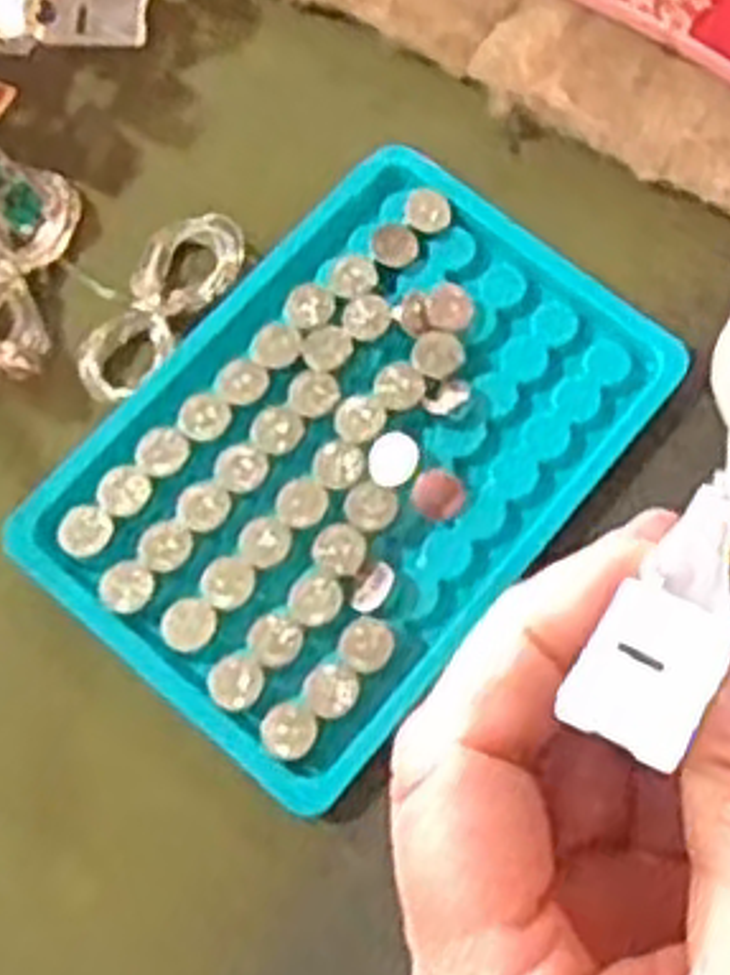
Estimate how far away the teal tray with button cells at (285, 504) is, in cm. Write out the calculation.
Edge pixels: (526, 228), (152, 689)
True size ≈ 13.4 cm
Apparent size = √((526 - 152)² + (689 - 228)²) = 594 px
Focal length ≈ 1420 px
Depth = focal length · true size / apparent size = 1420 · 13.4 / 594 = 32.0 cm
